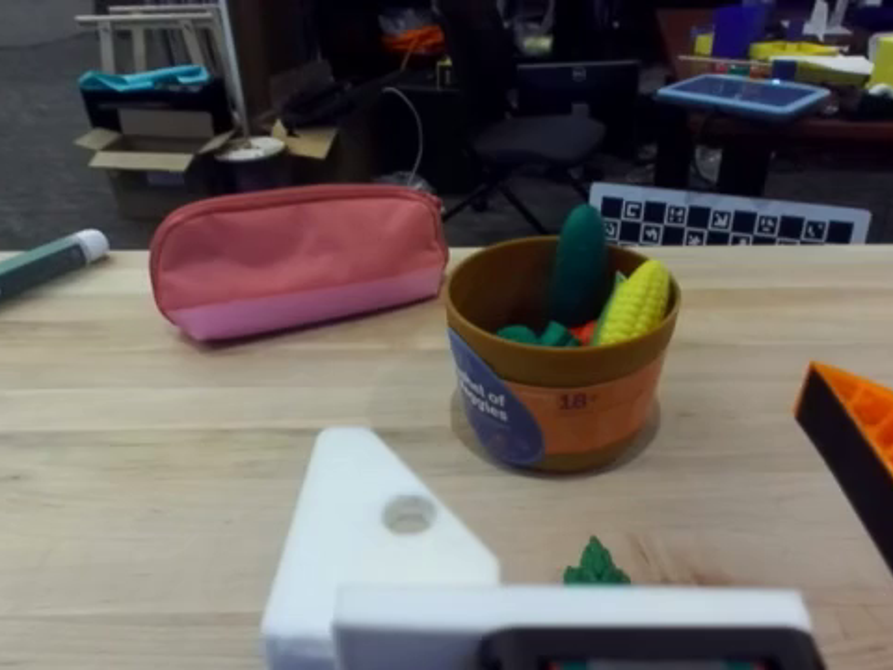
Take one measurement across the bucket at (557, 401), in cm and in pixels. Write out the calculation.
True size: about 12.3 cm
Edge pixels: (449, 330), (655, 381)
Size in the image = sqrt((655 - 449)^2 + (381 - 330)^2) = 212 px
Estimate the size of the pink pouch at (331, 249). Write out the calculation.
True size: about 23.5 cm
Edge pixels: (151, 279), (441, 232)
Size in the image = sqrt((441 - 151)^2 + (279 - 232)^2) = 294 px
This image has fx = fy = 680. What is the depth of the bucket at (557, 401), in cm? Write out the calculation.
Distance = focal length * true size / size in the image = 680 * 12.3 / 212 = 39.5 cm
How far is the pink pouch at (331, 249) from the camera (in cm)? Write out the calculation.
Distance = focal length * true size / size in the image = 680 * 23.5 / 294 = 54.4 cm
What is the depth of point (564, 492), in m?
0.40
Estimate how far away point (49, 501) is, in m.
0.39
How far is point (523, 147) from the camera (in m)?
2.44
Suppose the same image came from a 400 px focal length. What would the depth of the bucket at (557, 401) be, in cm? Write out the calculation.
Distance = focal length * true size / size in the image = 400 * 12.3 / 212 = 23.2 cm
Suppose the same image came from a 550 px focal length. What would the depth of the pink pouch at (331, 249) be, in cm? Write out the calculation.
Distance = focal length * true size / size in the image = 550 * 23.5 / 294 = 44.0 cm
